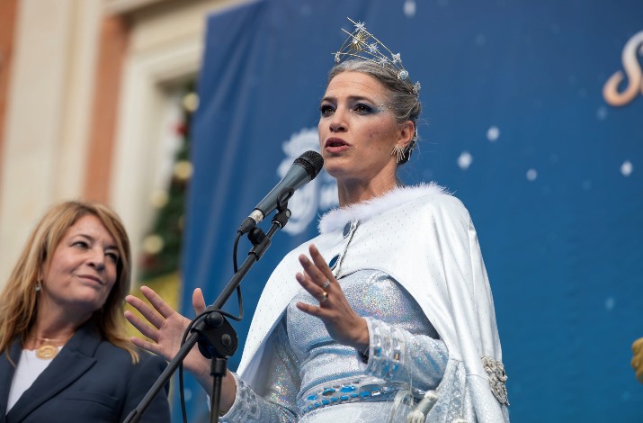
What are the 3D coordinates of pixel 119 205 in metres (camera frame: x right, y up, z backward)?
(-1.35, 0.04, -13.48)

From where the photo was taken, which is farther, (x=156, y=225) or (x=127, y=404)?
(x=156, y=225)

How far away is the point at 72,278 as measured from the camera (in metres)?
7.00

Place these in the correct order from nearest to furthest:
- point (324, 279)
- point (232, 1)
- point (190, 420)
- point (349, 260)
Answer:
point (324, 279) < point (349, 260) < point (190, 420) < point (232, 1)

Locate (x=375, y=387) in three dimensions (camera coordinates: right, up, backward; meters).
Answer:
(0.14, -0.46, -5.29)

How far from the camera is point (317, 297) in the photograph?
475 centimetres

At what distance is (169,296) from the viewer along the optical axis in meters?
12.6

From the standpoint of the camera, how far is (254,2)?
9.73 m

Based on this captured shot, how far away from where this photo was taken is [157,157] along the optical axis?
13847mm

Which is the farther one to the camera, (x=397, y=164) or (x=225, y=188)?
(x=225, y=188)

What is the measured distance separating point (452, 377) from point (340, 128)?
1011 millimetres

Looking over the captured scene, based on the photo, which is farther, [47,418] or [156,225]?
[156,225]

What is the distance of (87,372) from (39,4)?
8.55m

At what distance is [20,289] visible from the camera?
7.14 m

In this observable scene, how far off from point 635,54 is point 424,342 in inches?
96.9

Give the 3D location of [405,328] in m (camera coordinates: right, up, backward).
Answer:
(0.22, -0.31, -5.39)

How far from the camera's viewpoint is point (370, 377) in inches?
208

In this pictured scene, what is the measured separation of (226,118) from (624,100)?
2.88 m

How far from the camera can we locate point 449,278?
5.41 meters

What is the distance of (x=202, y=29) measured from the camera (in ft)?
43.7

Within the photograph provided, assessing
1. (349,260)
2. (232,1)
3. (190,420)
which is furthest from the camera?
(232,1)

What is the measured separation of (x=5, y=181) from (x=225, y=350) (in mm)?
9639

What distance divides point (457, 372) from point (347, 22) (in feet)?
12.7
